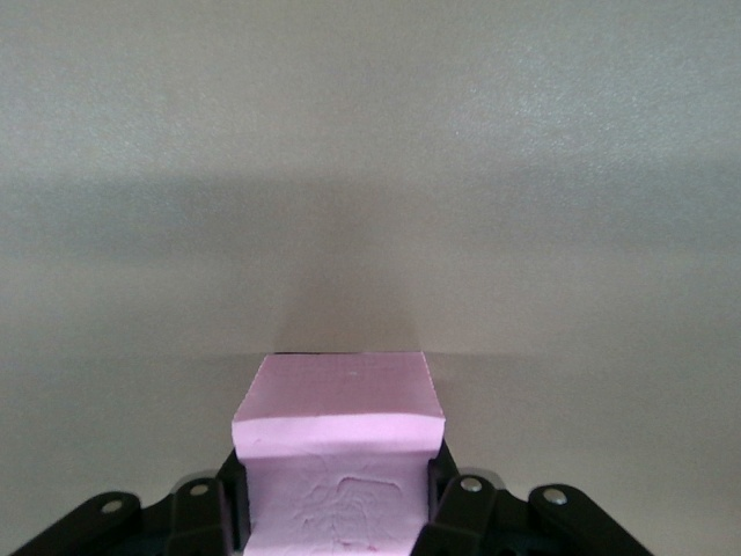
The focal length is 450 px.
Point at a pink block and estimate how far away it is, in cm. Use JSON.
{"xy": [338, 433], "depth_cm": 12.7}
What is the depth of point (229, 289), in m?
0.18
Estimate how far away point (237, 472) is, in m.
0.13
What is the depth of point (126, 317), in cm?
18.1
